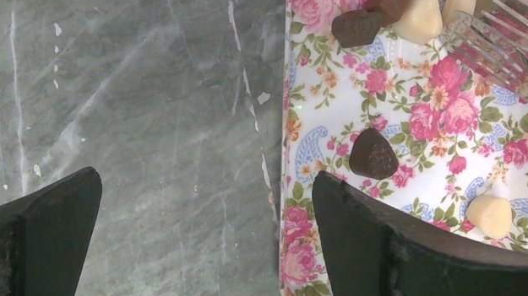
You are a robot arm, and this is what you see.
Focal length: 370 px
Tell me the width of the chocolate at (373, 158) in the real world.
3 centimeters
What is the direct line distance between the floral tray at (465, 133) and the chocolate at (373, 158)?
9 centimeters
